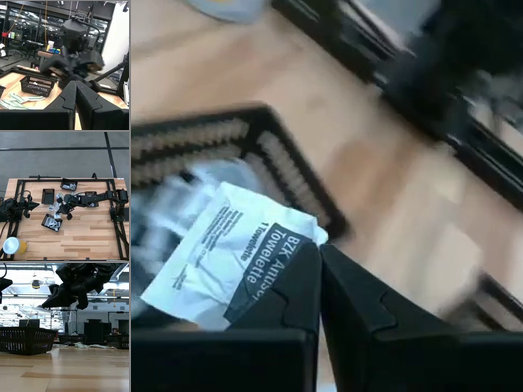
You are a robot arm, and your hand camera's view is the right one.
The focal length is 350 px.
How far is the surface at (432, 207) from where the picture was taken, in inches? approximately 14.6in
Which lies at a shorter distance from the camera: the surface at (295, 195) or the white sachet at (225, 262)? the white sachet at (225, 262)
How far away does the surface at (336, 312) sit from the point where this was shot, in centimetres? approximately 8.1cm
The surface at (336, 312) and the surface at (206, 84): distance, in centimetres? approximately 28.5cm
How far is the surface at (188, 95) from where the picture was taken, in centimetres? approximately 29.3cm
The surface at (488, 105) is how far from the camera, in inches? approximately 20.4in
